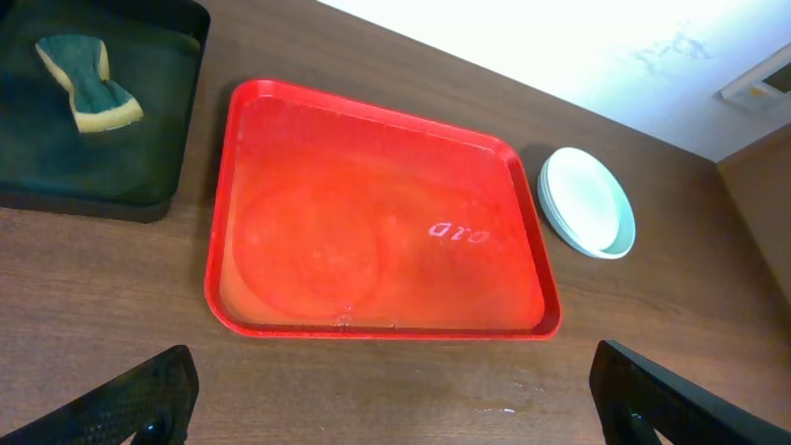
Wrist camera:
Homework: given the wrist camera view, must the robot's hand move up or down to point directly at the sponge near x=72, y=53? Tell me briefly.
=> Direction: up.
How far must I translate sideways so my jaws align with the black tray near x=103, y=173? Answer in metres. Tell me briefly.
=> Should be 0.264m to the left.
Looking down the gripper's axis, how far ahead of the tips is the sponge near x=72, y=53? Answer in metres. Tell me briefly.
=> Something like 0.327m.
